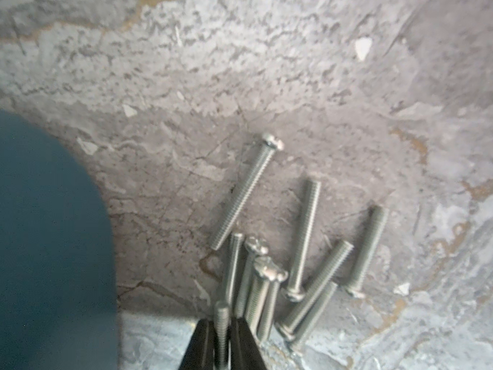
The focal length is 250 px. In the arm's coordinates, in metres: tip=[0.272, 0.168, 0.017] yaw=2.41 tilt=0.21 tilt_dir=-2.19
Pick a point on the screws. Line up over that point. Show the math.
Screws: pixel (304, 236)
Going straight down, the gripper lands at: (226, 331)
Gap right in the image ≈ 0.028 m
Gap up in the image ≈ 0.036 m
Image right, in the arm's axes = (cos(yaw), sin(yaw)) = (cos(2.41), sin(2.41)) = (-0.744, 0.668)
Image up, in the arm's axes = (-sin(yaw), cos(yaw)) = (-0.668, -0.744)
Move = gap right · image right + gap up · image up = 0.028 · (-0.744, 0.668) + 0.036 · (-0.668, -0.744) = (-0.045, -0.008) m
Target = tip + move = (0.272, 0.168) + (-0.045, -0.008) = (0.227, 0.160) m
Length of the move = √((-0.045)² + (-0.008)²) = 0.046 m
Lined up before moving (within 0.02 m)? 0.046 ≥ 0.02, so no
